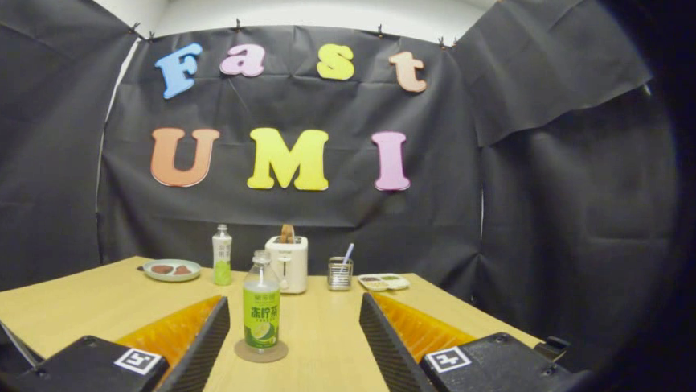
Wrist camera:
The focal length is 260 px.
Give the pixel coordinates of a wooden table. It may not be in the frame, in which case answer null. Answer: (97, 307)
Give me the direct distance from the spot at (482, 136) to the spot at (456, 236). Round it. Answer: approx. 52 centimeters
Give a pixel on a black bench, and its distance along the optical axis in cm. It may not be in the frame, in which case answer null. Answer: null
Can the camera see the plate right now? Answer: yes
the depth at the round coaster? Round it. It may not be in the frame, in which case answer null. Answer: approx. 34 centimeters
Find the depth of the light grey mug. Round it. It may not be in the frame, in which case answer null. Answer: null
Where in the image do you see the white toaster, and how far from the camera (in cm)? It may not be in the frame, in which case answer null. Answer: (289, 262), 67 centimeters
